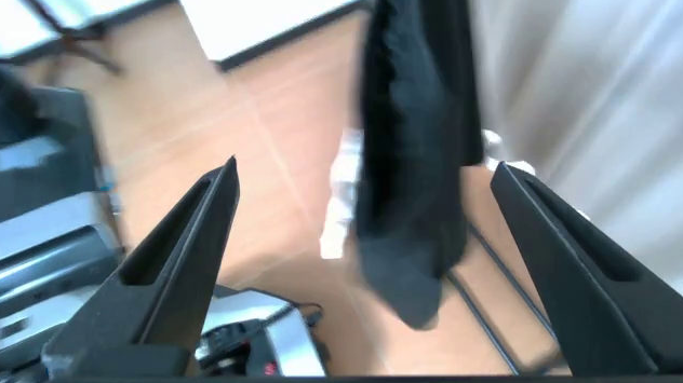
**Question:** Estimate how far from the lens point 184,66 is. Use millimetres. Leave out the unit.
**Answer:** 1819

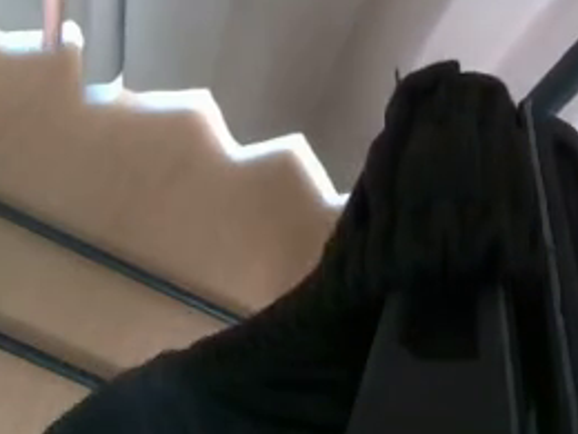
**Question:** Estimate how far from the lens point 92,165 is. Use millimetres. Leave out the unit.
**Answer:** 1255

